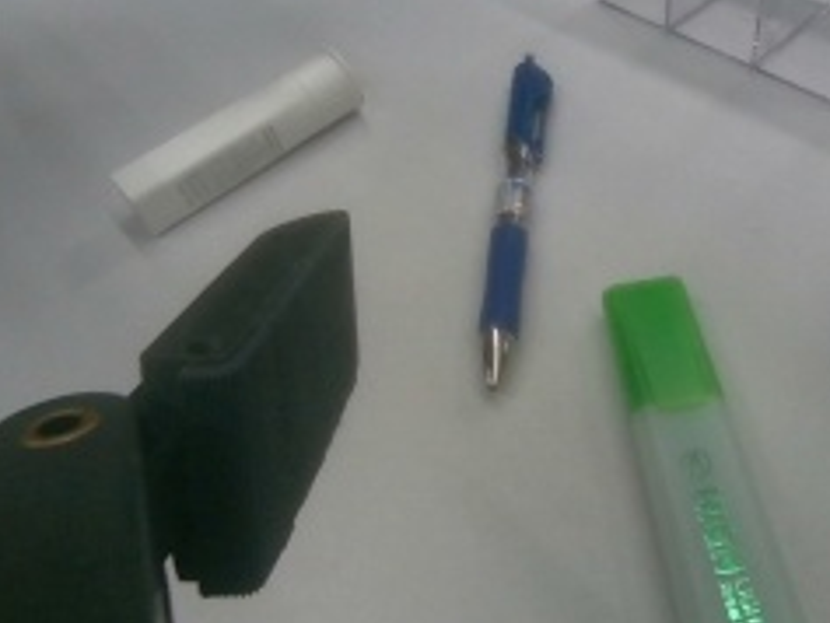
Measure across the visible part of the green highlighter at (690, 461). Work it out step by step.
Actual span: about 2.4 cm
Edge pixels: (641, 479), (736, 445)
Span in pixels = sqrt((736 - 641)^2 + (479 - 445)^2) = 101 px
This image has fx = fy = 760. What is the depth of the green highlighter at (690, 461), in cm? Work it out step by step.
Distance = focal length * actual span / span in pixels = 760 * 2.4 / 101 = 18.1 cm
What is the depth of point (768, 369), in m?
0.207
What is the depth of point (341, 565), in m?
0.180
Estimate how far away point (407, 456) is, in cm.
19.8
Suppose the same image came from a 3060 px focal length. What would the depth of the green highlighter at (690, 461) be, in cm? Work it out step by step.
Distance = focal length * actual span / span in pixels = 3060 * 2.4 / 101 = 72.7 cm
